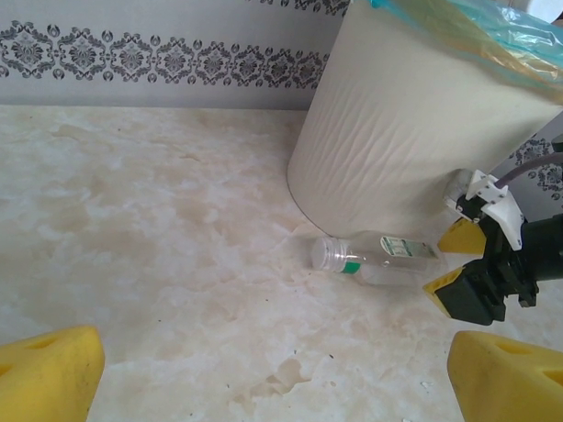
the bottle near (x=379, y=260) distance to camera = 43.9 cm
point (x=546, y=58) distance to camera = 27.7 cm
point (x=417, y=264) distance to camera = 43.9 cm
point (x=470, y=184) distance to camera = 33.0 cm
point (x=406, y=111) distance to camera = 34.2 cm
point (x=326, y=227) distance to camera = 48.5 cm
